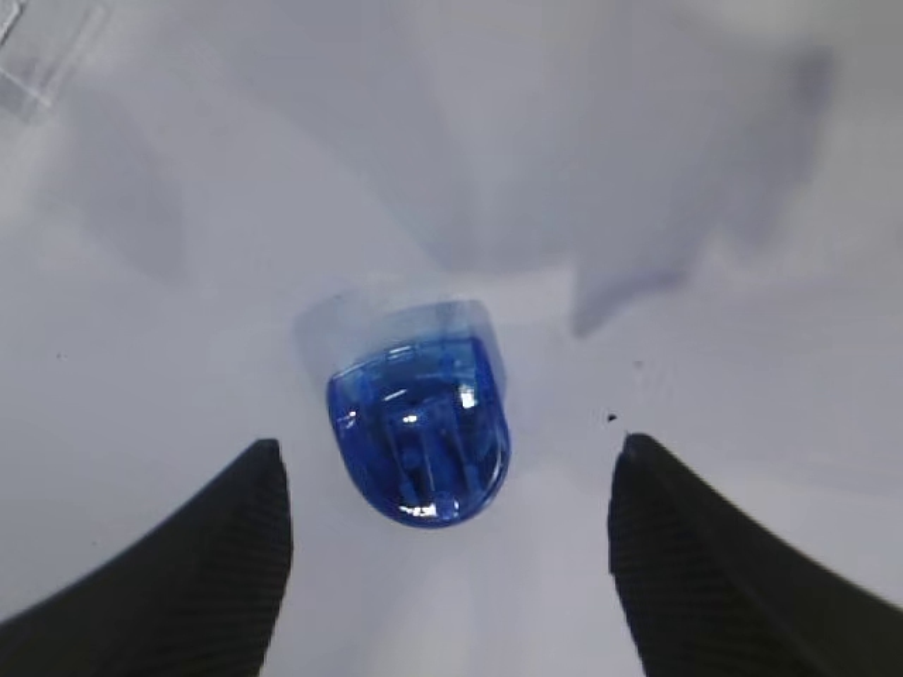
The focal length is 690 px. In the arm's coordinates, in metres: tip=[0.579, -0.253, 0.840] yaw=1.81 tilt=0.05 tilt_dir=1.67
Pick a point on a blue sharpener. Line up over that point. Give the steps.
Blue sharpener: at (421, 436)
Spot straight below the gripper: (438, 372)
Gap right in the picture ≈ -0.004 m
Gap up in the picture ≈ -0.015 m
Picture right, in the arm's axes = (cos(yaw), sin(yaw)) = (cos(1.81), sin(1.81)) = (-0.237, 0.972)
Picture up, in the arm's axes = (-sin(yaw), cos(yaw)) = (-0.972, -0.237)
Move = gap right × picture right + gap up × picture up = -0.004 × (-0.237, 0.972) + (-0.015) × (-0.972, -0.237) = (0.016, 0.000) m
Target = tip + move = (0.579, -0.253) + (0.016, 0.000) = (0.595, -0.253) m
Length of the move = √(0.016² + 0.000²) = 0.016 m
Already lined up (within 0.02 m)? 0.016 < 0.02, so yes
